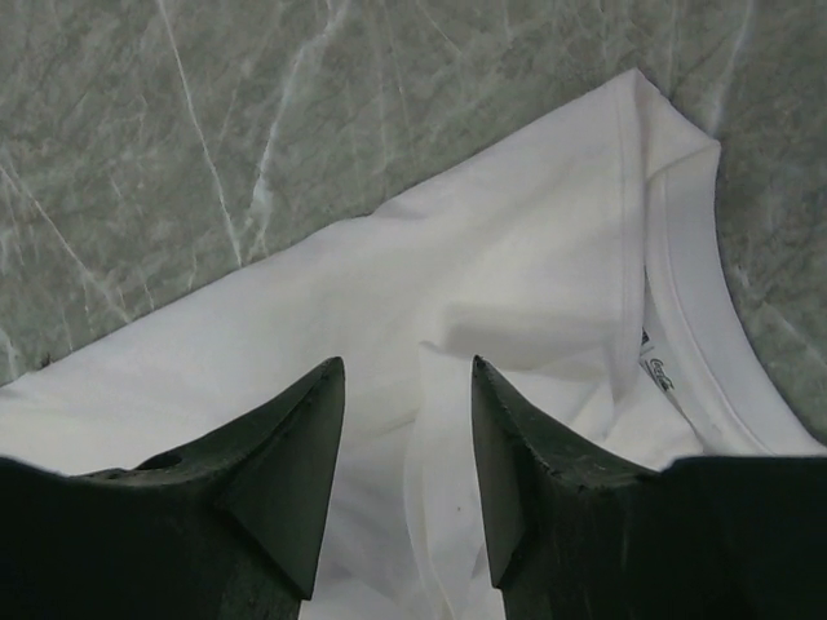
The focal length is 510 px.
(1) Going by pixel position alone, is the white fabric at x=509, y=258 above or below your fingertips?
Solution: above
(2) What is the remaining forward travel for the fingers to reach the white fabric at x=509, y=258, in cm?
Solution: 9.5 centimeters
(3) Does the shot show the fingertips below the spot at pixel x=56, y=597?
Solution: no
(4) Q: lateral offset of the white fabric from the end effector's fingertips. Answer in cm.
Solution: right by 4.6 centimeters
